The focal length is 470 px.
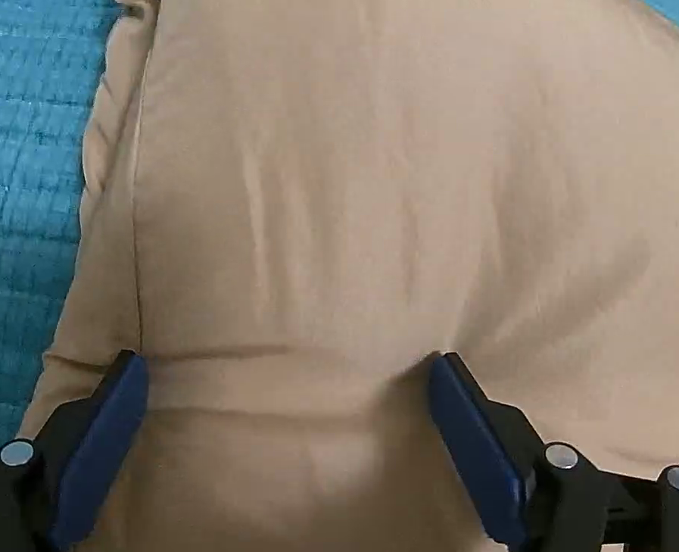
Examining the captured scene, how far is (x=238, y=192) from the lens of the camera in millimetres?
109

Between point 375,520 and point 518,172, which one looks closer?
point 375,520

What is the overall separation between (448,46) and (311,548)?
5.63 inches

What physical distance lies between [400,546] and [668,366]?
0.373 feet

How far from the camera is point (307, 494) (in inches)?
4.07

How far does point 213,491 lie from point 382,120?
0.340ft

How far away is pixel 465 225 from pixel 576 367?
5.7cm

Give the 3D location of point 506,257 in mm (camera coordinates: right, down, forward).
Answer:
(47, -5, 124)

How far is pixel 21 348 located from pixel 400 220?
121mm

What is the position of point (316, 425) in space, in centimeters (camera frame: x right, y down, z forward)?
(-0.5, 3.6, 10.7)

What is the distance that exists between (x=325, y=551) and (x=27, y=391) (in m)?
0.101

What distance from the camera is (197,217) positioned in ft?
0.356

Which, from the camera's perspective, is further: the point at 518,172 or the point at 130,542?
the point at 518,172

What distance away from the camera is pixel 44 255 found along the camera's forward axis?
0.129 m

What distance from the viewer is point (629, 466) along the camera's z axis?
0.421 feet

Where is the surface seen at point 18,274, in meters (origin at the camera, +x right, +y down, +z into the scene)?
(-0.104, 0.001, 0.125)

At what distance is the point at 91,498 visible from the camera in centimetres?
7.0

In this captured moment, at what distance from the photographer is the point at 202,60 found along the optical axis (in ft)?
0.369

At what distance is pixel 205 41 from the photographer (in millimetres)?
113

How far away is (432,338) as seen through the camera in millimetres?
117
